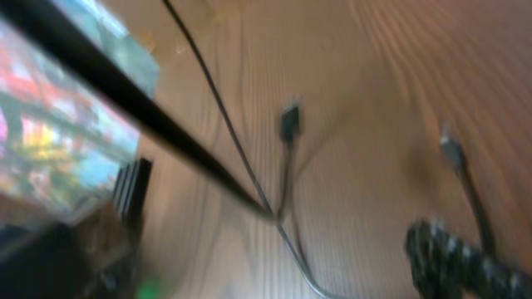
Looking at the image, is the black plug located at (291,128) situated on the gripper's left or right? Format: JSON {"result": "right"}
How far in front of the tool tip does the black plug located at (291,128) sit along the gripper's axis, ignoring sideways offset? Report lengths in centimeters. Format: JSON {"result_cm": 23.5}
